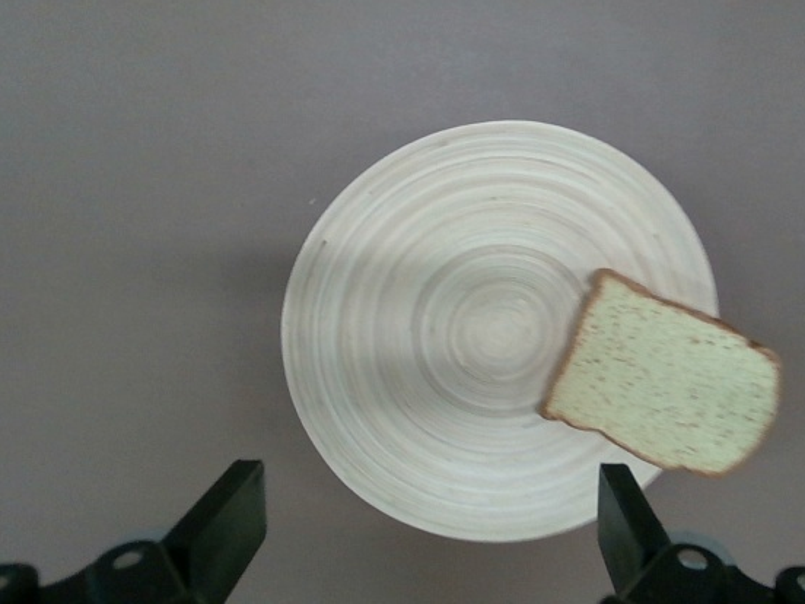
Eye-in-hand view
Give a pixel on the bread slice, and its distance along the optical axis in cm.
Answer:
(x=667, y=394), 38.7cm
